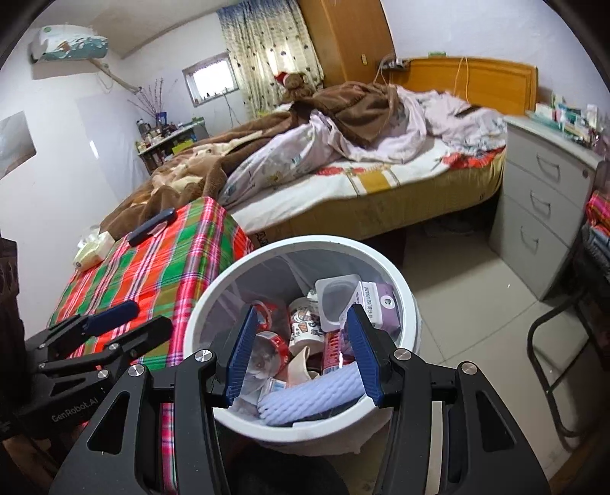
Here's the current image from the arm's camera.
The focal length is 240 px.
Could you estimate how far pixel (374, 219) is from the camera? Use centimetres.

67

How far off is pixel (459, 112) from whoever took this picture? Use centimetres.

74

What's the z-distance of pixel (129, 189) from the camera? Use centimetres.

175

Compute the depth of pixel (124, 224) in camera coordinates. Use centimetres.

63

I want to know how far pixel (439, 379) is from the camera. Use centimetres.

6

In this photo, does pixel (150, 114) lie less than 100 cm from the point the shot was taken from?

No.

